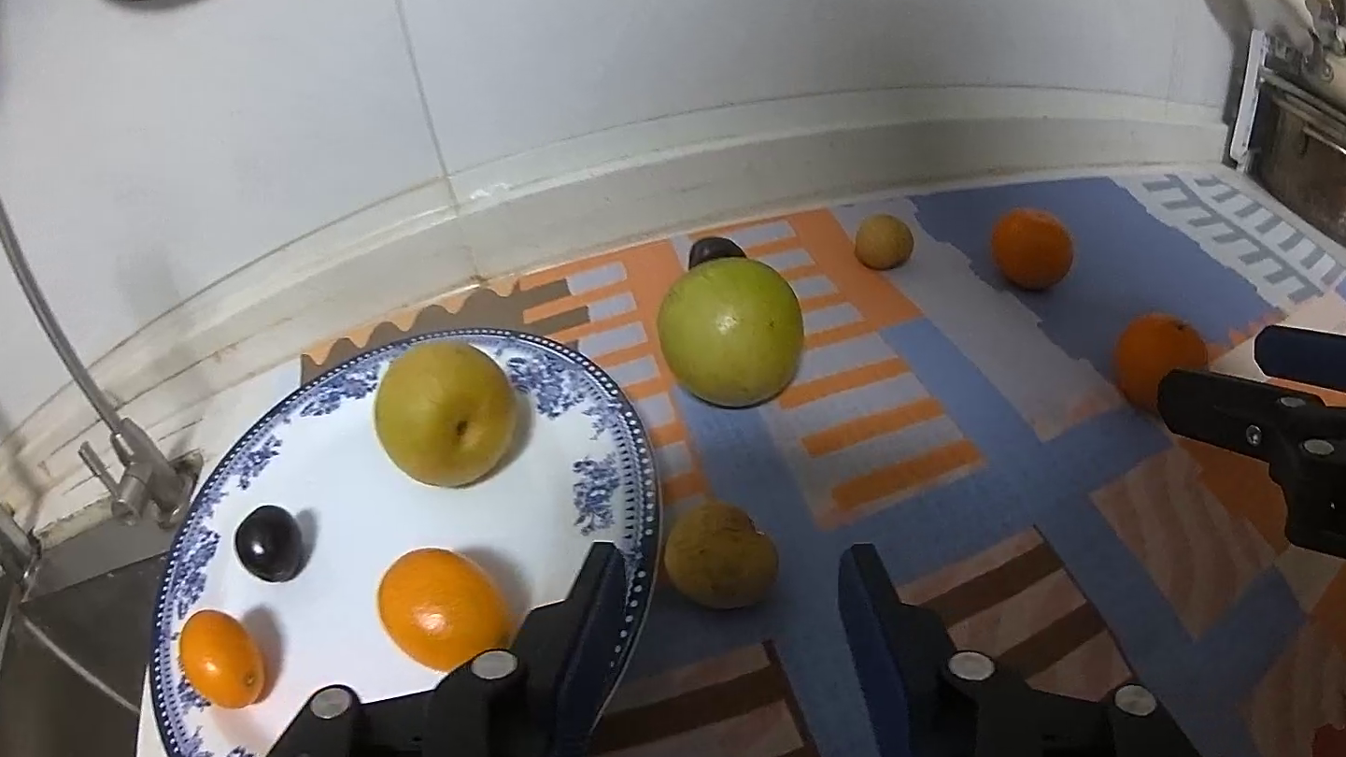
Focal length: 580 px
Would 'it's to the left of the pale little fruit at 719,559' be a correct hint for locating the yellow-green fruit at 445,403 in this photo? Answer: yes
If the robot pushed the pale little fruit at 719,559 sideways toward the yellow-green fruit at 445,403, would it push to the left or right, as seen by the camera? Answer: left
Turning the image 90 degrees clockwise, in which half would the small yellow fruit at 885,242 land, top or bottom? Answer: bottom
